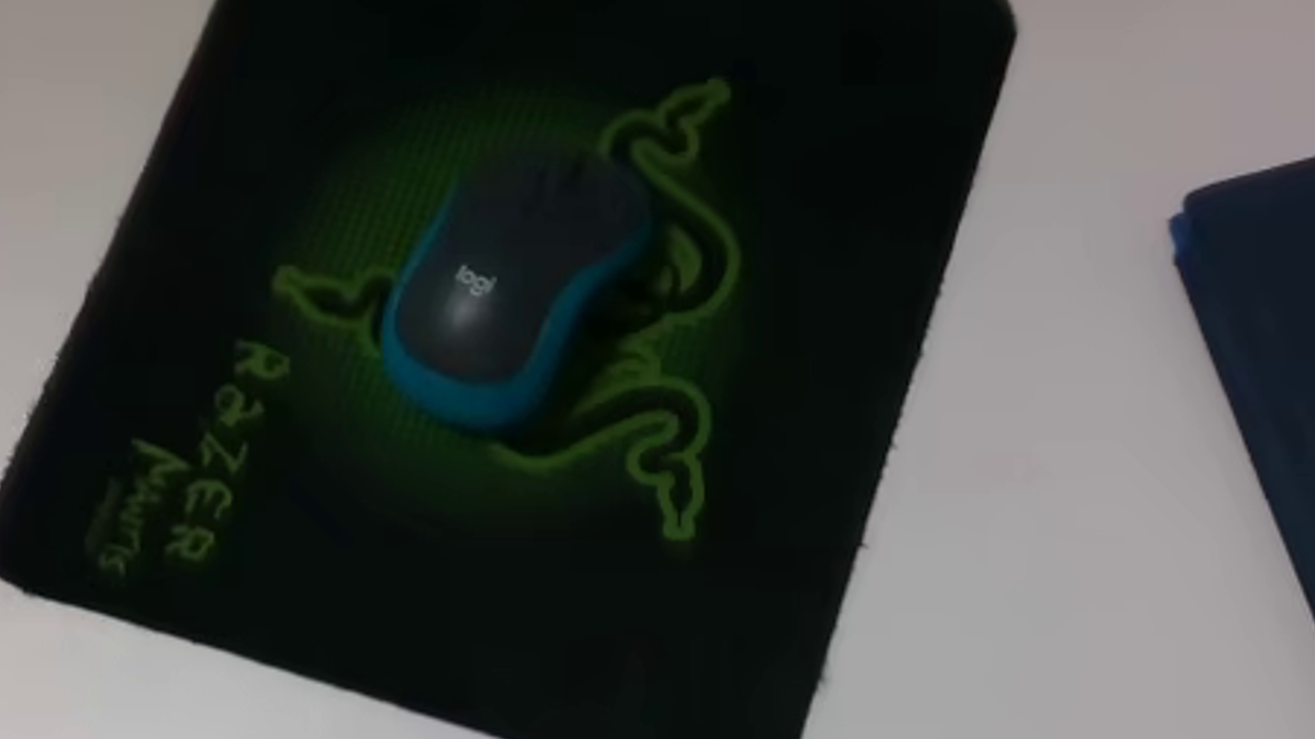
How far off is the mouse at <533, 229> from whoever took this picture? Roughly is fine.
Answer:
0.50 metres
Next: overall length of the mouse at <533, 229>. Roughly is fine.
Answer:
0.09 metres
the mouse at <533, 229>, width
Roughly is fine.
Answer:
0.05 metres
